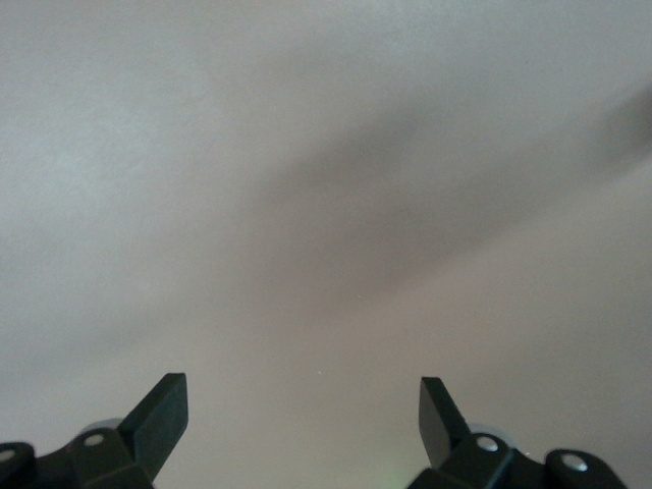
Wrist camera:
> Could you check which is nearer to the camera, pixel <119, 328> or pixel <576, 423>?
pixel <119, 328>
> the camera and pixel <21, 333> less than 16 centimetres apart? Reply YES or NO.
NO
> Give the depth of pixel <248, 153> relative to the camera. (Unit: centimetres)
36.0 centimetres
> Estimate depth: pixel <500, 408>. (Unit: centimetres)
55.1 centimetres
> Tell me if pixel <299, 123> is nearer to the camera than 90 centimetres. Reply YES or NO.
YES
